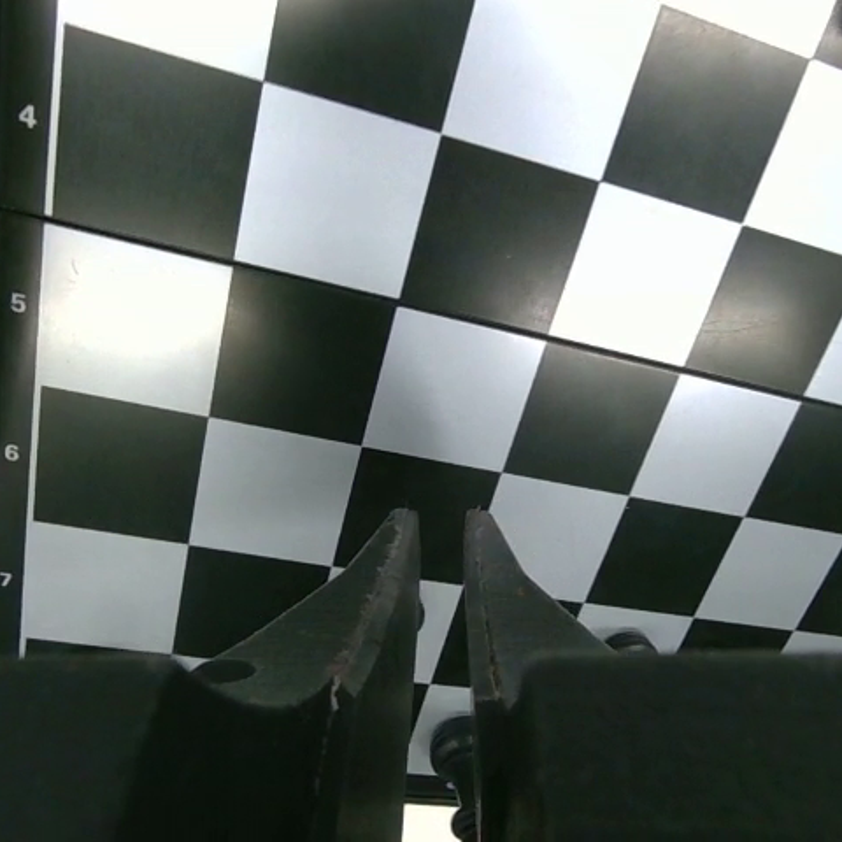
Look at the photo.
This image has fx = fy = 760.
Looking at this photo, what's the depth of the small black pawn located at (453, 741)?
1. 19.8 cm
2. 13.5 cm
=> 1
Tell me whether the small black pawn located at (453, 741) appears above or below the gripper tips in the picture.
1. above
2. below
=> 2
